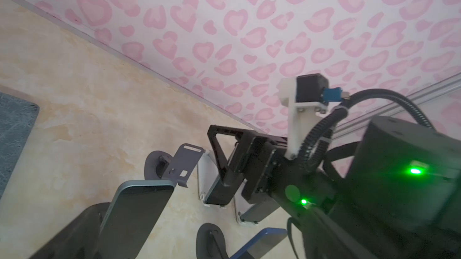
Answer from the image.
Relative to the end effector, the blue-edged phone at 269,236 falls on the right.
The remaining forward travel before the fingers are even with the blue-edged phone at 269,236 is 15.0 centimetres.
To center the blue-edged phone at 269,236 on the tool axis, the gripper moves 11.2 centimetres to the right and 25.5 centimetres down.
